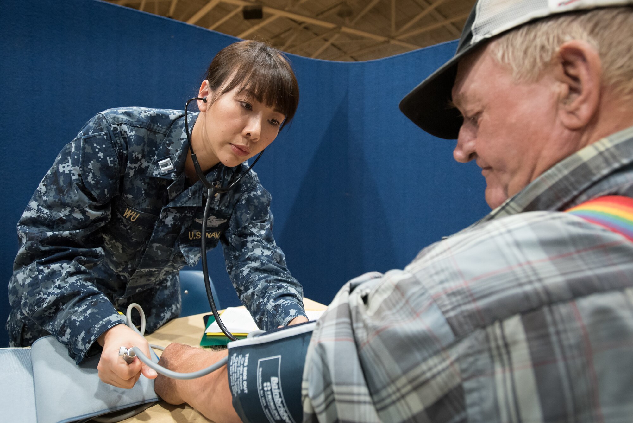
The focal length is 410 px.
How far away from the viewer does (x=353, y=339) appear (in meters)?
0.37

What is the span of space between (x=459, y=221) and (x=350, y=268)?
76 cm

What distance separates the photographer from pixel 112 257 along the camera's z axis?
43.9 inches

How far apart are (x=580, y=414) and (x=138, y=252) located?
1074mm

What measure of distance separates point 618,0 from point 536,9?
69 mm

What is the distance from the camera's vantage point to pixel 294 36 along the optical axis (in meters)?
6.82

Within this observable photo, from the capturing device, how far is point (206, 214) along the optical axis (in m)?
1.04

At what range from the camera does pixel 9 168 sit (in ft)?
4.77

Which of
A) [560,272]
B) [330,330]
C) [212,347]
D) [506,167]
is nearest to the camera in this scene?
[560,272]

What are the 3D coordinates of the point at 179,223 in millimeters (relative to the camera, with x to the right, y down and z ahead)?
(-370, 32, 1100)

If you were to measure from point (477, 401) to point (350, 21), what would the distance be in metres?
6.70

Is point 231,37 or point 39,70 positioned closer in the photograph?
point 39,70

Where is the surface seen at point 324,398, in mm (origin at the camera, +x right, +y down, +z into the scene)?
(8, 167, 365)

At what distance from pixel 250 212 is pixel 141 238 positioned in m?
0.30

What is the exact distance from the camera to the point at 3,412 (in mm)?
620

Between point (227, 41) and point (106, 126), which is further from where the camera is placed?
point (227, 41)

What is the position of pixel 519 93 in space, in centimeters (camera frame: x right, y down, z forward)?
(22, -13, 45)

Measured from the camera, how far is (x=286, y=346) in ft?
1.50

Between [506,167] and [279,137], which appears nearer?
[506,167]

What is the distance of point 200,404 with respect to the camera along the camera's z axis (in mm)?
628

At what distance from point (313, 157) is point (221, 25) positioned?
523 cm

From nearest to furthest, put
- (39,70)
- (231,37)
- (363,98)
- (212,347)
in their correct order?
(212,347) → (39,70) → (231,37) → (363,98)

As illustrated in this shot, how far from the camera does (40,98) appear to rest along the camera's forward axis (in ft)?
4.89
